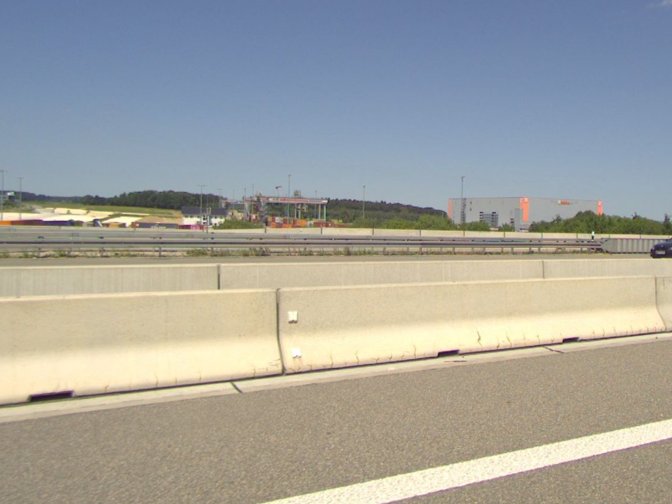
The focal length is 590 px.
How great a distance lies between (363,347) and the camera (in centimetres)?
646

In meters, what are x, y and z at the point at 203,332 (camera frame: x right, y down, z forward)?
(-1.24, 0.73, 5.84)

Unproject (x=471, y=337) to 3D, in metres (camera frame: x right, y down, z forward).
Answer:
(1.65, 0.99, 7.10)

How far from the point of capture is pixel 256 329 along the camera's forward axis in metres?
6.07

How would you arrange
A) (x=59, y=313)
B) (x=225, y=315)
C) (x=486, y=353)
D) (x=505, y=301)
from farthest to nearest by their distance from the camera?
(x=505, y=301) → (x=486, y=353) → (x=225, y=315) → (x=59, y=313)

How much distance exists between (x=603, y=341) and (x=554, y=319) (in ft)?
2.33

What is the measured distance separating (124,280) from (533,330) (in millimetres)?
5257

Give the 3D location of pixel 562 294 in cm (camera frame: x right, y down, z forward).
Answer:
(311, 57, 788)

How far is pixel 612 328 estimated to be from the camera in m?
8.06

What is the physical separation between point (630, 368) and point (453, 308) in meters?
2.06

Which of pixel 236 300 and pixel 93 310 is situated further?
pixel 236 300

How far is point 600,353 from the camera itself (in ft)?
22.3

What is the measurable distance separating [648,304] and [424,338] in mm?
4103

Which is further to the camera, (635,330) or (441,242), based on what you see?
(441,242)

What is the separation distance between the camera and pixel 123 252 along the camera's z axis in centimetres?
2339

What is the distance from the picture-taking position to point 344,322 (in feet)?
21.3

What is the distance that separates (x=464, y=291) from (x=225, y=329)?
2.91 metres

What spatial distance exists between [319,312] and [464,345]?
72.6 inches

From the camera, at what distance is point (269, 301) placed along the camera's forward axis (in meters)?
6.17

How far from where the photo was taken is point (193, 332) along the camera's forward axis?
5827mm

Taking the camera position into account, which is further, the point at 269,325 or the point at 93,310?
the point at 269,325

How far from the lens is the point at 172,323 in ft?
18.9

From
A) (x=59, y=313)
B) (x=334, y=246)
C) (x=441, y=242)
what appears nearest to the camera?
(x=59, y=313)
